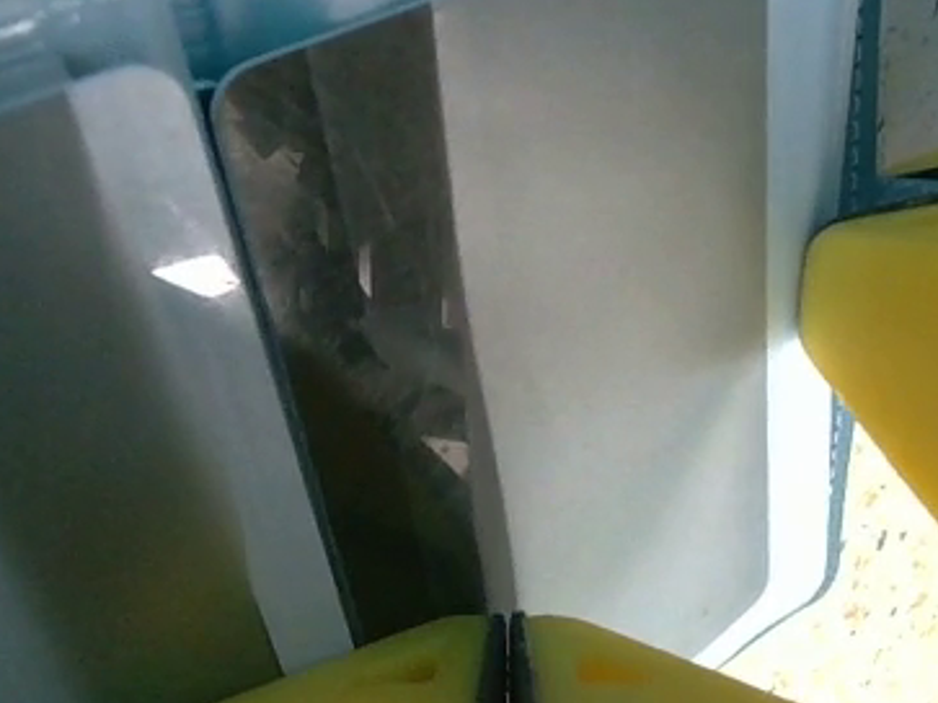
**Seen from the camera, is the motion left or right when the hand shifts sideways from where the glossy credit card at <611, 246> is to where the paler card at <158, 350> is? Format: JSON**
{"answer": "left"}

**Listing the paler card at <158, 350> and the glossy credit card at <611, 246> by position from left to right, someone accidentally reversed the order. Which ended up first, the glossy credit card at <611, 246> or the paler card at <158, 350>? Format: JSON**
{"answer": "the glossy credit card"}

